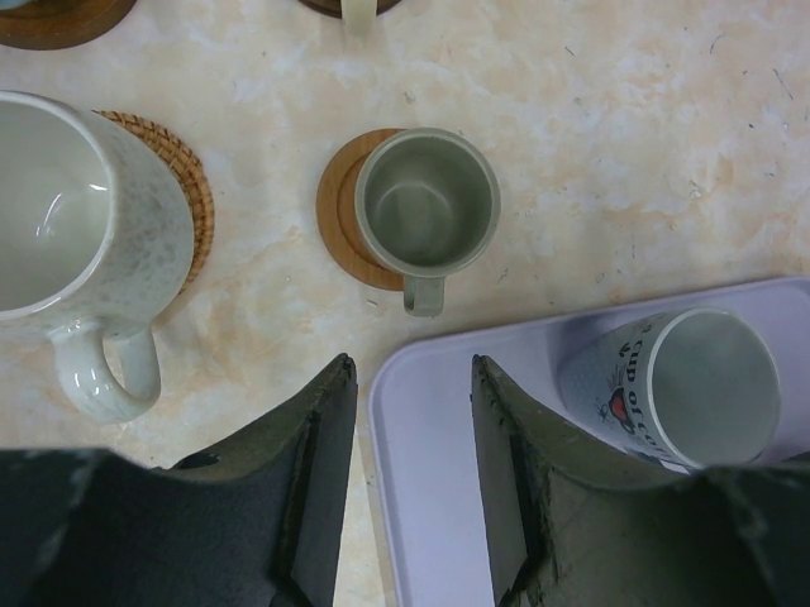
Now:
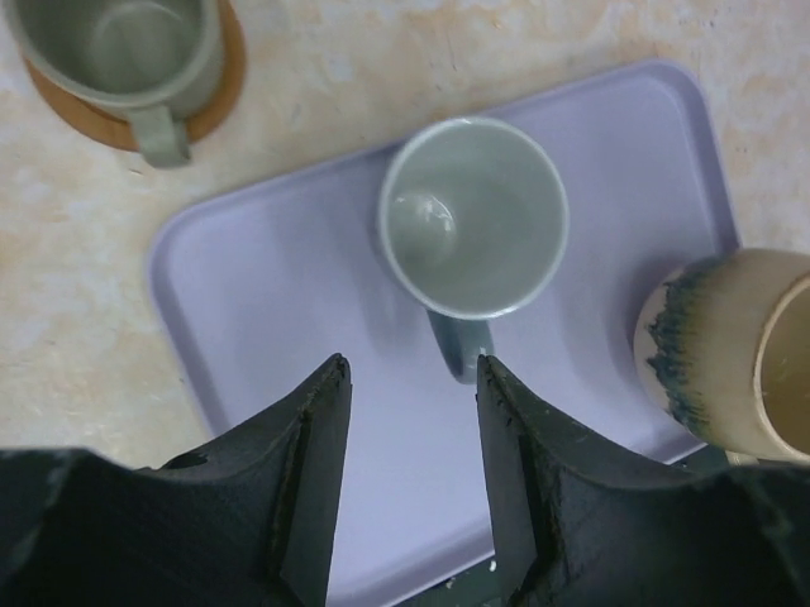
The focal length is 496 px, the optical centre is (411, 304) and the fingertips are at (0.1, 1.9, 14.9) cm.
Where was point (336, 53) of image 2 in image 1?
[543, 232]
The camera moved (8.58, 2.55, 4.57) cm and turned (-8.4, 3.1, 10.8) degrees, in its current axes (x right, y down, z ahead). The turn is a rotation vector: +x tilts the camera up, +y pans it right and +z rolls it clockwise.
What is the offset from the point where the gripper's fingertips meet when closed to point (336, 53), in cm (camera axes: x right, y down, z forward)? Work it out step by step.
Same point in image 1: (543, 232)
Lens distortion: small
Corrected for the turn = (543, 232) rotated by (8.4, -3.1, -10.8) degrees = (496, 135)
Shift in x = 496 - 336 = 160 px
Pixels from centre = 496 - 411 = 85 px
Depth = (focal length · move right - pixels from centre · move ahead) / shift = (496 · 8.58 - 85 · 4.57) / 160 = (4255.68 - 388.45) / 160 = 3867.23 / 160 = 24.2 cm
Right of the camera ≈ -3.7 cm
Down from the camera ≈ -12.4 cm
Offset = (right, down, depth) - fingertips = (-3.7, -12.4, 24.2) - (0.1, 1.9, 14.9) = (-3.8, -14.3, 9.3) cm
Between the fingers? no
